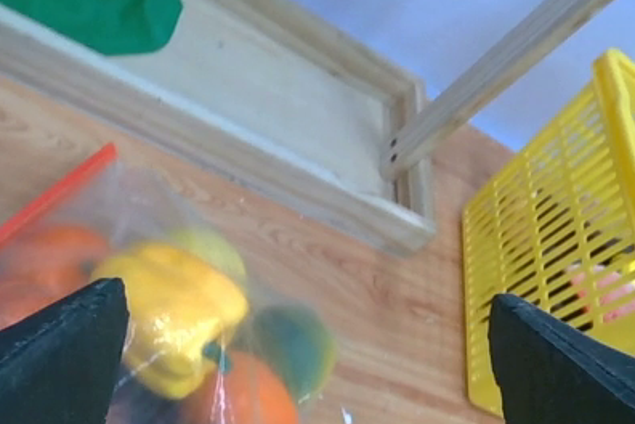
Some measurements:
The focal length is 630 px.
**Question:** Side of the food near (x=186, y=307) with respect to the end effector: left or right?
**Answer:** Left.

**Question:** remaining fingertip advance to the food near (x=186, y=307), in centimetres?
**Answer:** 9.5 centimetres.

